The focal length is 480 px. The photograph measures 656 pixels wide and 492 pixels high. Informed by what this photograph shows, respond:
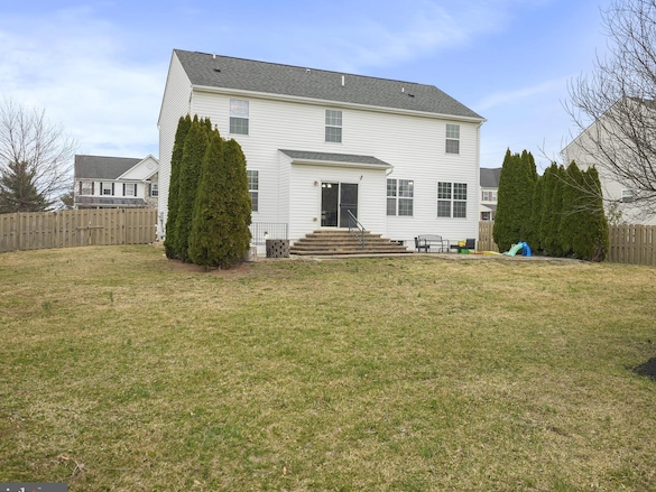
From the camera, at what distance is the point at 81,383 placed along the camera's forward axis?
5367 mm

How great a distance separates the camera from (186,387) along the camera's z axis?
5251 mm

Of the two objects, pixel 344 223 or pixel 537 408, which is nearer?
pixel 537 408

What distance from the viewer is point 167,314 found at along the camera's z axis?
8.43 metres

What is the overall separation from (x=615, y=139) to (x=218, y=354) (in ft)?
19.3

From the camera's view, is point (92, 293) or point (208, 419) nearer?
point (208, 419)

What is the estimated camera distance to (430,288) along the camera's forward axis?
10921mm

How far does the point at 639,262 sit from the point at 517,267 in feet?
22.4

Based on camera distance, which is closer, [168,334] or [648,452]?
[648,452]

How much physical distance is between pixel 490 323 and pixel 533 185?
45.2 ft

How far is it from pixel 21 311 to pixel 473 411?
8019mm

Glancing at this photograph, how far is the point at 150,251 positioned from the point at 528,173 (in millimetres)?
15631

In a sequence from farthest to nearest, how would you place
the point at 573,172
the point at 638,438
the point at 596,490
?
the point at 573,172, the point at 638,438, the point at 596,490

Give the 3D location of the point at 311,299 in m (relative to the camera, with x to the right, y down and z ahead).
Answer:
(-0.33, 1.06, 9.56)

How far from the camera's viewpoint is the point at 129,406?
188 inches

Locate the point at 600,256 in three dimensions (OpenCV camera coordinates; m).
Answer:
(10.06, 0.37, 17.64)

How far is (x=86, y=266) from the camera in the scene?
1420 cm

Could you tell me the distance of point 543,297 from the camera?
34.0 feet

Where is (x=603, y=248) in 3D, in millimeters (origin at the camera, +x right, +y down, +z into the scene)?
(10082, 81, 17454)

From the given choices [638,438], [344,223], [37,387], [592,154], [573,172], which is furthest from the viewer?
[344,223]

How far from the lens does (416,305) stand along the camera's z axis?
30.4ft

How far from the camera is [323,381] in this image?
17.7 feet

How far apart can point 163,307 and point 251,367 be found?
12.2ft
